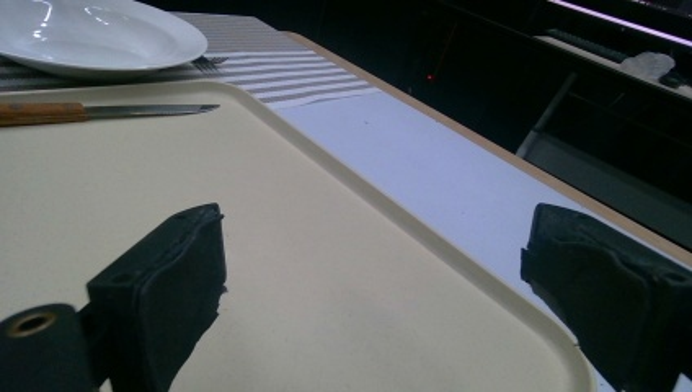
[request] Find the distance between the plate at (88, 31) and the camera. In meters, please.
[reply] 0.368
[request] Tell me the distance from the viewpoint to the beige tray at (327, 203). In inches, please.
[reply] 10.4
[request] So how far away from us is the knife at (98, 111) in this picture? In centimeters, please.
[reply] 26.6
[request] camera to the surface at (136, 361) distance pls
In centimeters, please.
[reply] 5.9
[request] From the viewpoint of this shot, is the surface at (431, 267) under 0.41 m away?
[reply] Yes
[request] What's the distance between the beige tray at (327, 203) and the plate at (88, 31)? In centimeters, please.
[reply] 32.7
